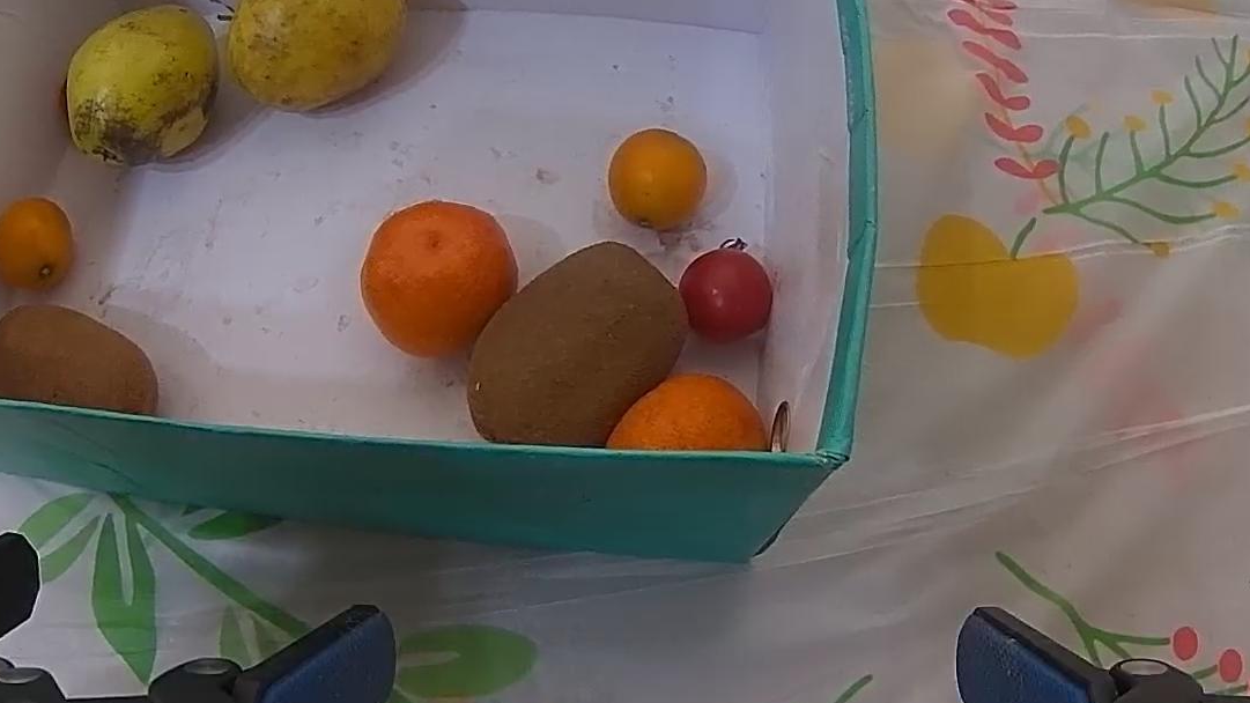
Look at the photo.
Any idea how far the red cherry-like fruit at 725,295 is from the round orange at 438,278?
about 82 millimetres
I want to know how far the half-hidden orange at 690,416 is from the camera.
about 219 millimetres
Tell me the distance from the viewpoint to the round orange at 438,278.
about 233 millimetres
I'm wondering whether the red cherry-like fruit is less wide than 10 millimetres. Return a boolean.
false
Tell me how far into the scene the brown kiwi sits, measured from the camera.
about 220 millimetres
